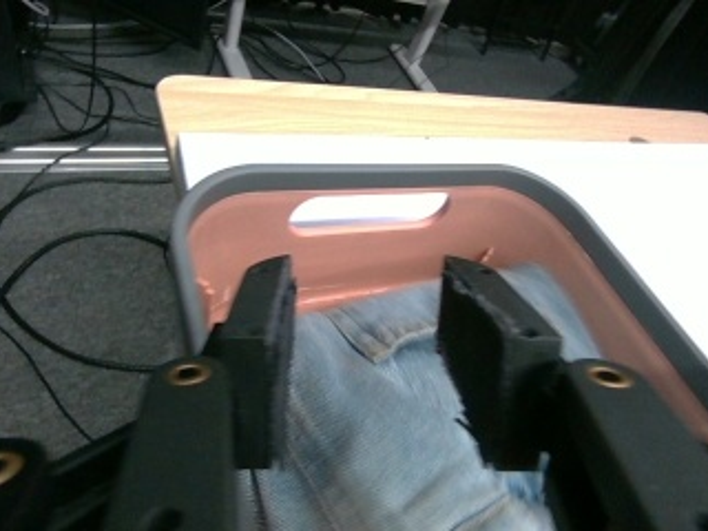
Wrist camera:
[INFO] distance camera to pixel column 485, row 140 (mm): 436
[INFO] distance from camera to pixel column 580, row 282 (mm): 239
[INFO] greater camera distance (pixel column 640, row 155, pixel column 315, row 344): pixel column 640, row 155
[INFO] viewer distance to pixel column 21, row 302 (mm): 872
